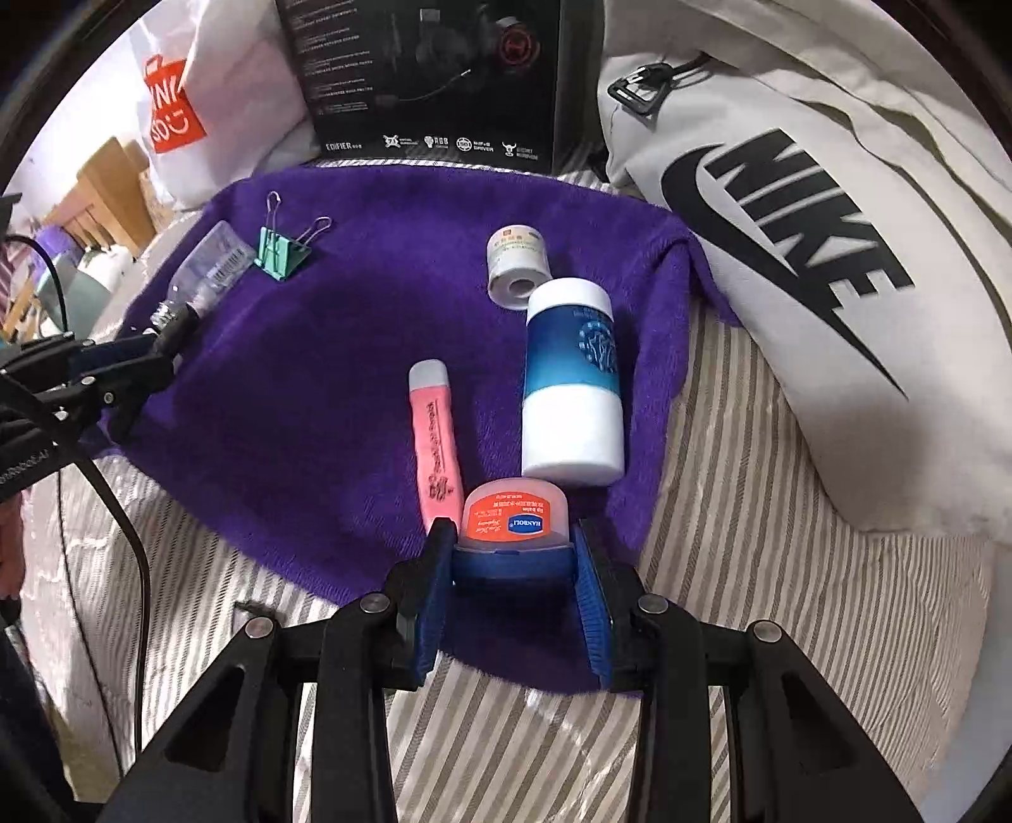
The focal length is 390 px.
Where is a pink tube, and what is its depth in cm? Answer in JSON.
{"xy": [435, 437], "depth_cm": 14.3}
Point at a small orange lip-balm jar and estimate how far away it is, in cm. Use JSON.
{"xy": [514, 513], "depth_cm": 11.0}
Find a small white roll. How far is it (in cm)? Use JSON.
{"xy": [517, 266], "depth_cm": 15.4}
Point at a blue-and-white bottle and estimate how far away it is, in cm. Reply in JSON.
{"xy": [573, 387], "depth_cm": 12.4}
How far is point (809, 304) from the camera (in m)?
0.113
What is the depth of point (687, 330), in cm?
14.0
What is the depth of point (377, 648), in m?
0.063
